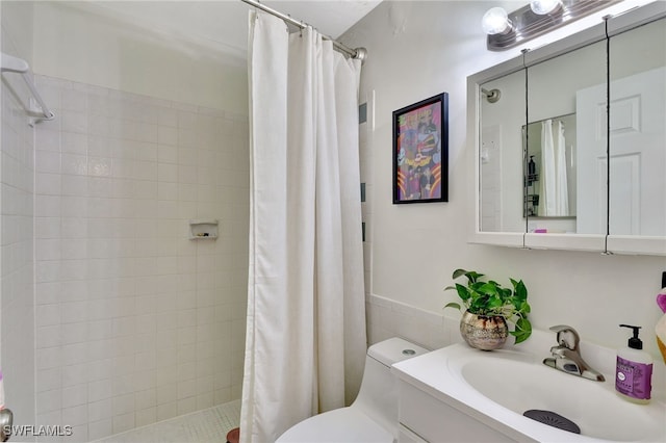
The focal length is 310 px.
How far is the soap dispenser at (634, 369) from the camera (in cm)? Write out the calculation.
Edge pixels: (637, 325), (632, 402)
True size ≈ 18.7 cm
Size in pixels = √((637 - 632)² + (402 - 325)²) = 77 px
Depth = focal length · true size / size in pixels = 310 · 18.7 / 77 = 75.3 cm
